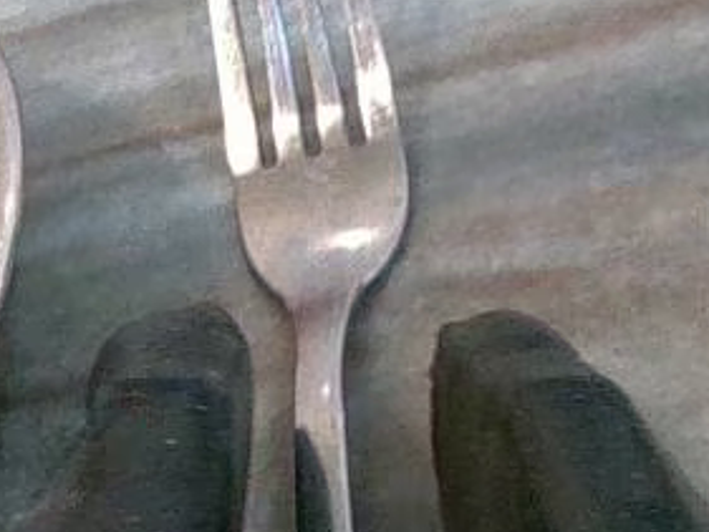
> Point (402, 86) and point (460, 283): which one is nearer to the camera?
Point (460, 283)
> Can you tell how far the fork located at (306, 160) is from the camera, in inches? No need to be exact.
6in
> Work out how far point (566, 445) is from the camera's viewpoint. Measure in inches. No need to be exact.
3in
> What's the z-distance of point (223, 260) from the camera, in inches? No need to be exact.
5in
